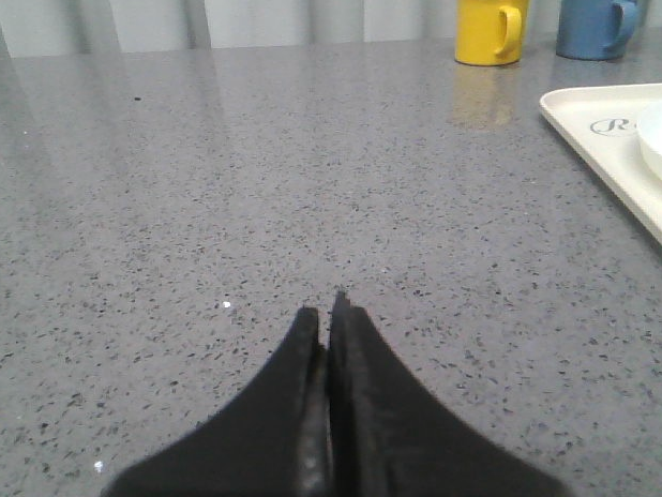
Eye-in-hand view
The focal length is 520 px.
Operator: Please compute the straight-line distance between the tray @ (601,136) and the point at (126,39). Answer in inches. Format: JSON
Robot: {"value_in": 22.7}
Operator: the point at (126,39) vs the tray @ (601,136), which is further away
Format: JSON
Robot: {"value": "point at (126,39)"}
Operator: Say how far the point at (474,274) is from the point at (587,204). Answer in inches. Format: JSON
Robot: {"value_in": 3.6}
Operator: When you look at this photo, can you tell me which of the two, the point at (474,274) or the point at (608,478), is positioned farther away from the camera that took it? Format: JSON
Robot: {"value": "point at (474,274)"}
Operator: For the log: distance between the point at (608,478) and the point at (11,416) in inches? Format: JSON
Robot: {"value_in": 7.3}
